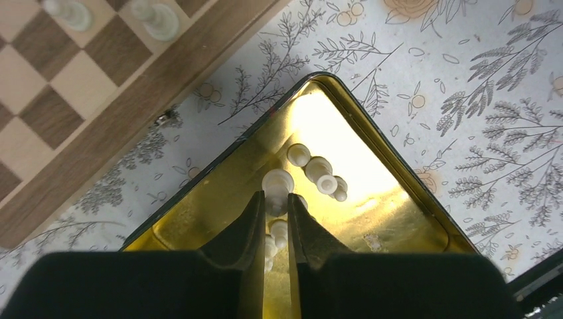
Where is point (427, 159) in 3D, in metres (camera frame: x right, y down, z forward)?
(0.107, -0.002, 0.210)

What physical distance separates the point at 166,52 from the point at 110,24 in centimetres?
3.6

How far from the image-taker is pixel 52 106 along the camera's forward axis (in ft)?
0.582

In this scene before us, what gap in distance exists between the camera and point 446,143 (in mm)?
208

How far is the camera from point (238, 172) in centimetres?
20.8

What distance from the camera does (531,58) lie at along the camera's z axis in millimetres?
196

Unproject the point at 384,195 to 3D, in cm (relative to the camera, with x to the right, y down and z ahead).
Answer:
(7.5, 2.5, 21.2)

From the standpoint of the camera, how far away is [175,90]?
176 millimetres

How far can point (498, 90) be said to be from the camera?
0.656 ft

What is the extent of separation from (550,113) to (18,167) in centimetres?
36.9

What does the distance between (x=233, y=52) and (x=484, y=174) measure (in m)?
0.203

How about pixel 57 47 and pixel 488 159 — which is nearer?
pixel 57 47

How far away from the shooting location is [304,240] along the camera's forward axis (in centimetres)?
8.4

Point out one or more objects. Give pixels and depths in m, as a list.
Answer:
- square wooden chessboard (59, 80): 0.174 m
- gold metal tin (388, 203): 0.213 m

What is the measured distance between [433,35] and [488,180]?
11.5 cm

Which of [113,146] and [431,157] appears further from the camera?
[431,157]

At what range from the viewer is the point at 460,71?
19.7 cm

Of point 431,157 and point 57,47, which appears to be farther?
point 431,157
